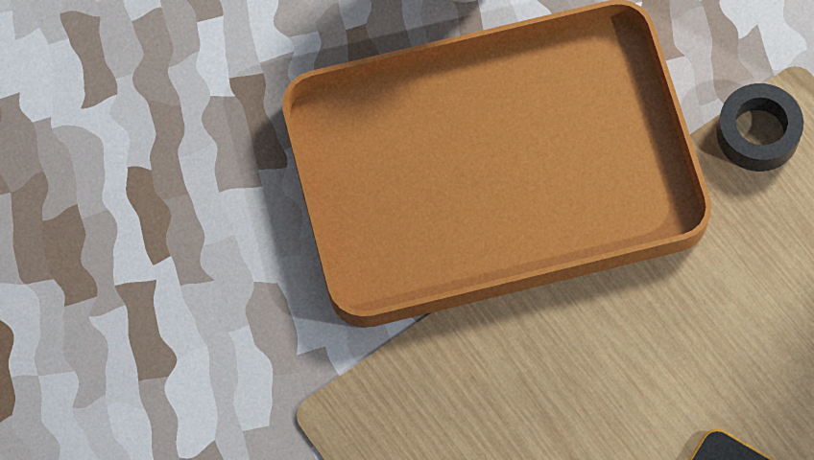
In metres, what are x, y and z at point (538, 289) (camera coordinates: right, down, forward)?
(0.079, 0.036, 1.363)

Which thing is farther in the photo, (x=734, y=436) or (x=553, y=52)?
(x=553, y=52)

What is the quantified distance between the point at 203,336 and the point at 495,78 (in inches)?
9.67

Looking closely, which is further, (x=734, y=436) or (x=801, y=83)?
(x=801, y=83)

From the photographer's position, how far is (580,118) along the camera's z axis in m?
1.400

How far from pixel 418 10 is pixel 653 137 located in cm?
17.2

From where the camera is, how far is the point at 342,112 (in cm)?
140.5

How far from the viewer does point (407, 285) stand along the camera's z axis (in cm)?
136.3

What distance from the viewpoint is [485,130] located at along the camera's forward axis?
4.587ft

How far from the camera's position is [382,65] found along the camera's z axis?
4.614 feet

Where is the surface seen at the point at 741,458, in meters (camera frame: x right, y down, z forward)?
(0.195, 0.134, 1.314)

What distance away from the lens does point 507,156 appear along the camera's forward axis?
1.392 m

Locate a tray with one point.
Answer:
(494, 162)

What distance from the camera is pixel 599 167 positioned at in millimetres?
1388

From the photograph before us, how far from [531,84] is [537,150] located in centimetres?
4.5

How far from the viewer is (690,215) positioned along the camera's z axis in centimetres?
137.5

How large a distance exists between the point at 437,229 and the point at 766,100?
0.219 meters
